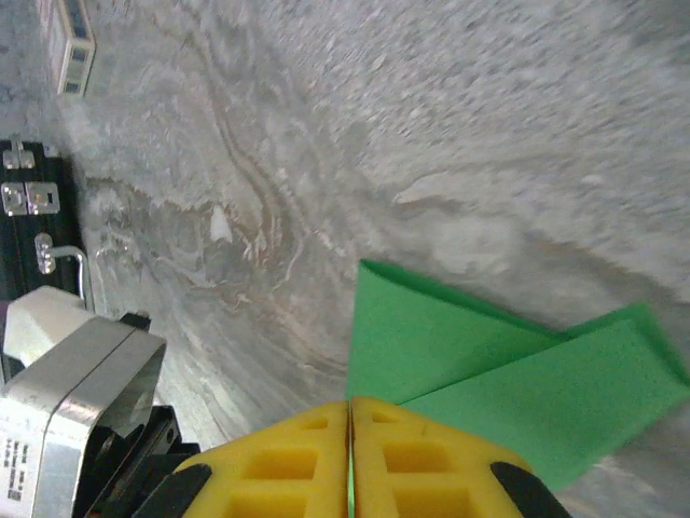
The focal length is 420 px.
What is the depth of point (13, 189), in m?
0.37
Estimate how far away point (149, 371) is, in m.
0.13
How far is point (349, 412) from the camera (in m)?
0.08
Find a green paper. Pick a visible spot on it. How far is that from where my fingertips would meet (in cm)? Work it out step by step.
Where the fingertips would meet: pixel (351, 419), depth ≈ 9.3 cm
Green paper: pixel (564, 405), depth ≈ 9.0 cm
Ahead = object depth − fingertip depth = 9.0 − 9.3 = -0.3 cm
Right of the fingertips ≈ 4.6 cm
Down from the fingertips ≈ -0.4 cm
Distance = √(ahead² + right² + down²) = √((-0.3)² + 4.6² + (-0.4)²) = 4.6 cm
